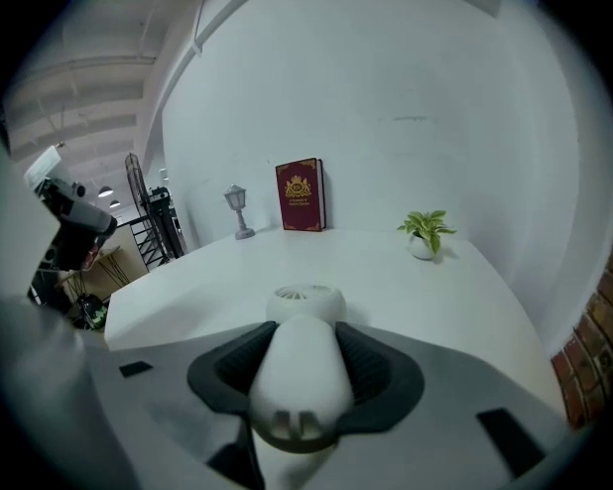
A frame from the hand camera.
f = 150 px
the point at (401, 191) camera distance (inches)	13.4
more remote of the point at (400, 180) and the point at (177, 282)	point at (400, 180)
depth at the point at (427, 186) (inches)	11.8
